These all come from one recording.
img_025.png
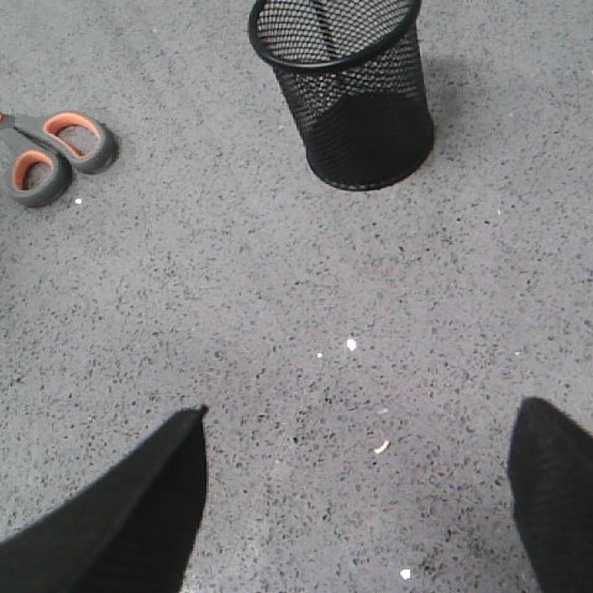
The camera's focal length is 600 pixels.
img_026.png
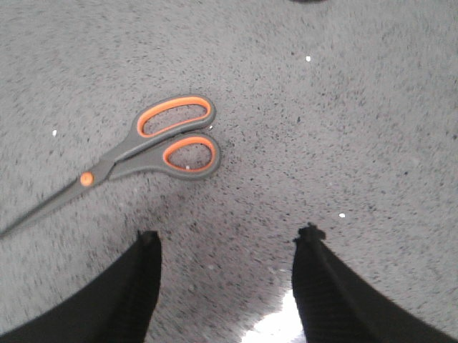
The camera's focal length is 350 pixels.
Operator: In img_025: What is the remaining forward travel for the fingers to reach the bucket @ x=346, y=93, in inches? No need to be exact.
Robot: 8in
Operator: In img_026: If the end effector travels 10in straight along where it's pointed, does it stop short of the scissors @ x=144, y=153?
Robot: no
